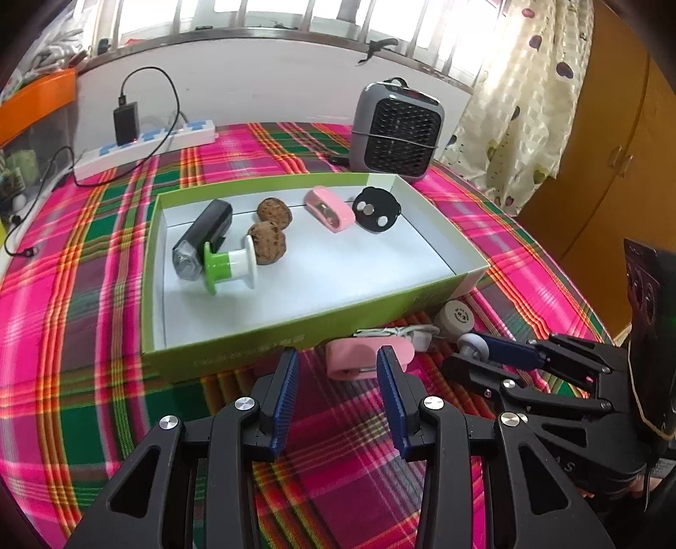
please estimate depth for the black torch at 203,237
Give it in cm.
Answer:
15.3 cm
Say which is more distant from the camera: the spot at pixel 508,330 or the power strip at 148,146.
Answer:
the power strip at 148,146
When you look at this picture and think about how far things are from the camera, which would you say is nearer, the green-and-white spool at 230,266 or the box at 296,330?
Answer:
the box
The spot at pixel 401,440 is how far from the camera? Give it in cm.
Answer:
6.9 cm
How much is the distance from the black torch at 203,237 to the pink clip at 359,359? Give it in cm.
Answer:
12.4 cm
